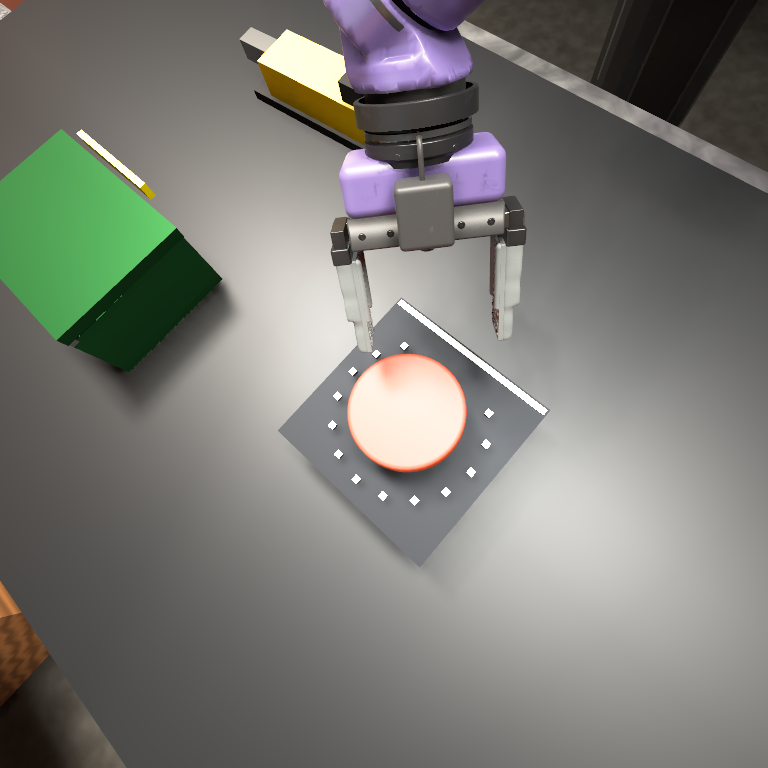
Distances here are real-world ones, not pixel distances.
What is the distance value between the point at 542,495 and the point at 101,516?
475mm

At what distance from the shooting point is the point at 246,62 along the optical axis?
662 millimetres

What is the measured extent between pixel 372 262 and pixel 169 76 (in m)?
0.46

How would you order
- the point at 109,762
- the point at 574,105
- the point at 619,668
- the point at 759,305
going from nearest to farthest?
the point at 619,668, the point at 759,305, the point at 574,105, the point at 109,762

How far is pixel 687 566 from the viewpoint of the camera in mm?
412

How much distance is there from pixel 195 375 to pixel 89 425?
138 millimetres

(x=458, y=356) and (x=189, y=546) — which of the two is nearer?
(x=458, y=356)

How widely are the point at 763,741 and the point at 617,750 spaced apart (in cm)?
11.7

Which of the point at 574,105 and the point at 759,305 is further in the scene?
the point at 574,105

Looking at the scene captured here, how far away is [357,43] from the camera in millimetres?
217

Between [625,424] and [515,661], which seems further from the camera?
[625,424]

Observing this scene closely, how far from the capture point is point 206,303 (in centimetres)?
55.5

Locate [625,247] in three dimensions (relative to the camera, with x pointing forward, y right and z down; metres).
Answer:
(0.506, 0.274, -0.155)

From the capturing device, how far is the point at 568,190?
535mm

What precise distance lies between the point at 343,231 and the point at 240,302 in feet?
0.99

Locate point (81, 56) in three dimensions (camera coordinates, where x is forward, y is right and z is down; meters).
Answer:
(0.711, -0.481, -0.521)

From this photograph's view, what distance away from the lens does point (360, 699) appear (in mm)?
415

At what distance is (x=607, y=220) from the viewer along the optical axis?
518mm

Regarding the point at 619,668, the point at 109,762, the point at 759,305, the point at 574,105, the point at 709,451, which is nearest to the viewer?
the point at 619,668

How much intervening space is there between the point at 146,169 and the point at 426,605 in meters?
0.67

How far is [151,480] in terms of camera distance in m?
0.50

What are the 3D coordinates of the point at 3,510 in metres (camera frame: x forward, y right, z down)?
(0.512, -0.436, 0.145)

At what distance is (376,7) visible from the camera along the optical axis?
201mm
